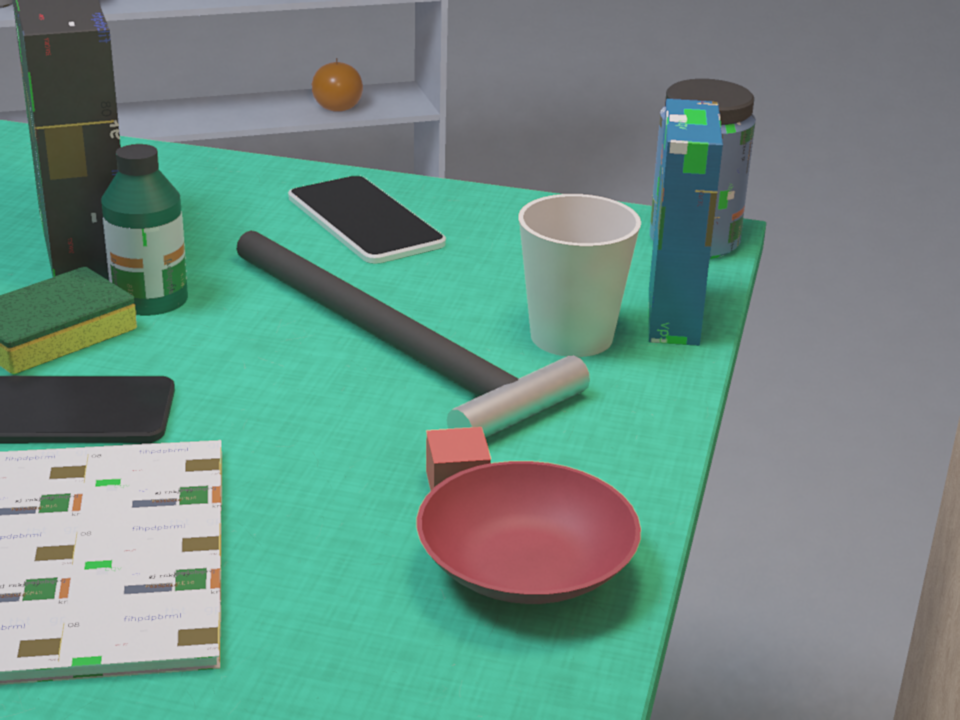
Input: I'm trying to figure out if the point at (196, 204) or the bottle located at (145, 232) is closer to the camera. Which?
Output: bottle located at (145, 232)
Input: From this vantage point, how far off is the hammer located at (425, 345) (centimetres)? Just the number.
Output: 108.1
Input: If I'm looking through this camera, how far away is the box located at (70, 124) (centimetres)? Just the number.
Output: 112.1
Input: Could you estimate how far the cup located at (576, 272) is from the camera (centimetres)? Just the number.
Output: 107.1
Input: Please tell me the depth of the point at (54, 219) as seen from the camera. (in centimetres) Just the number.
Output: 115.3
